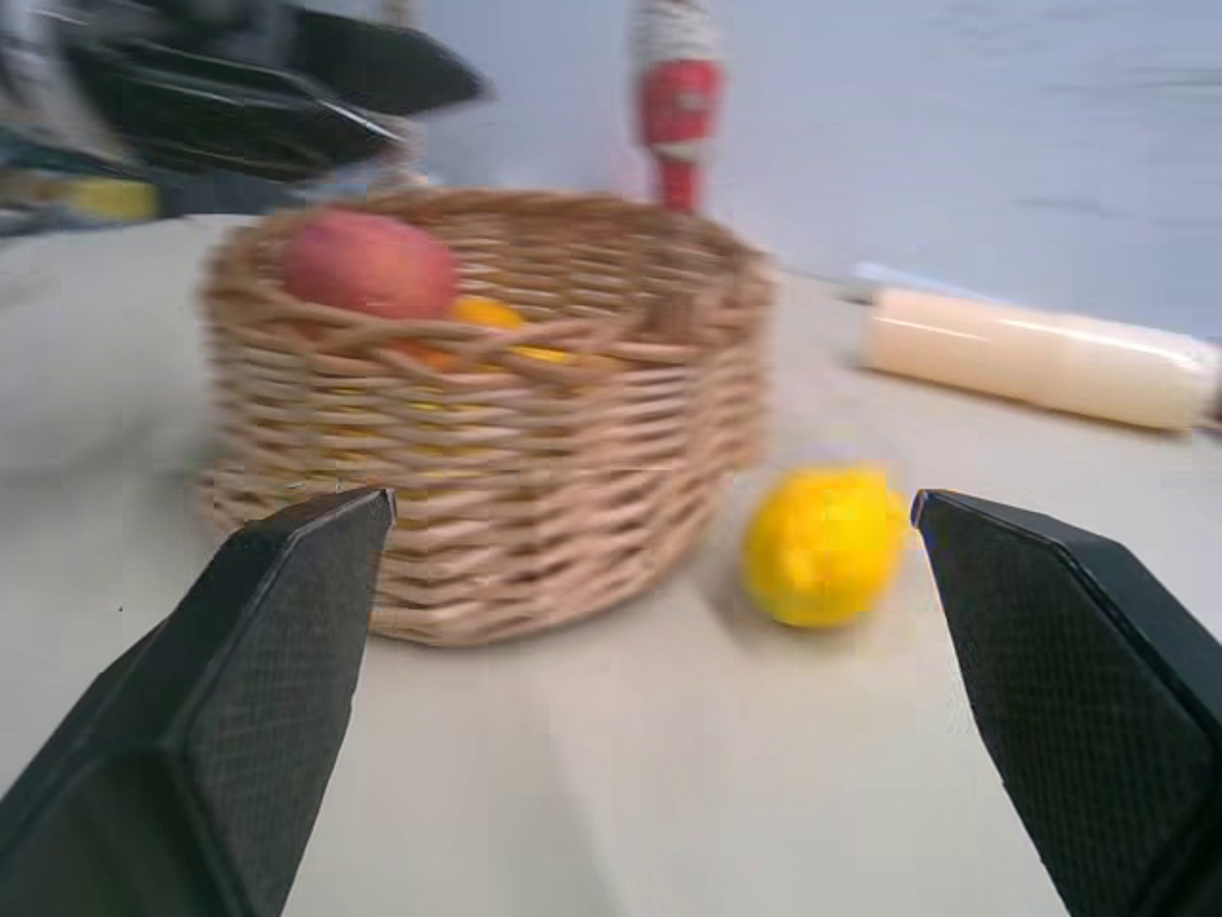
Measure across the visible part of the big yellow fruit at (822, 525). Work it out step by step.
Physical size ≈ 5.2 cm
Opposite edges: (822, 470), (822, 625)
Size in pixels = 625 - 470 = 155 px
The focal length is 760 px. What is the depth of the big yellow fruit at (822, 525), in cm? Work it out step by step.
Depth = focal length × physical size / size in pixels = 760 × 5.2 / 155 = 25.5 cm
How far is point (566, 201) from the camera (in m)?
0.355
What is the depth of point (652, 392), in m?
0.208
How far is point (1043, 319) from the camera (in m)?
0.452
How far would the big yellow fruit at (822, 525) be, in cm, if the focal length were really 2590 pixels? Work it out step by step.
Depth = focal length × physical size / size in pixels = 2590 × 5.2 / 155 = 86.9 cm
